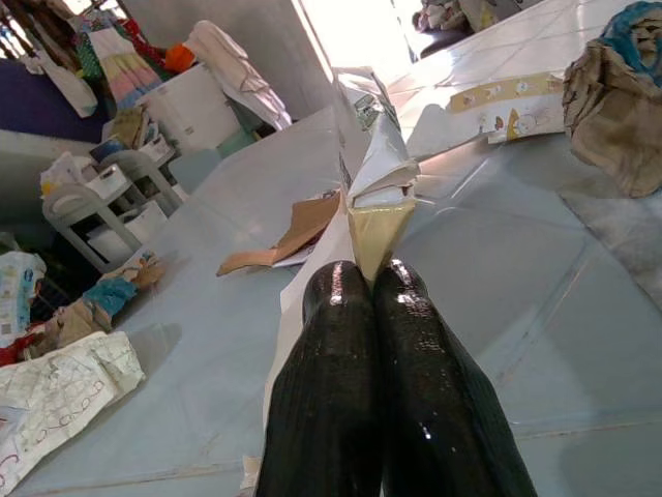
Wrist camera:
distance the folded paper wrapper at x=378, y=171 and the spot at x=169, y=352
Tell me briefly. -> 0.265 metres
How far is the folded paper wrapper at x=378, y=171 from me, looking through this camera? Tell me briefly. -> The folded paper wrapper at x=378, y=171 sits about 0.085 metres away.
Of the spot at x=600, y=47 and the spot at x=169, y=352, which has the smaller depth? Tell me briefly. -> the spot at x=600, y=47
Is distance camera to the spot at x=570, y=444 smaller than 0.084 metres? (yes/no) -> no
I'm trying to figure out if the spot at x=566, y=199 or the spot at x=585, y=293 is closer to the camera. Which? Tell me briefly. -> The spot at x=585, y=293, it seems.
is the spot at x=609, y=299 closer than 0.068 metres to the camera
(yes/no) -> no
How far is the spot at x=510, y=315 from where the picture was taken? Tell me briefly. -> Approximately 0.181 metres.
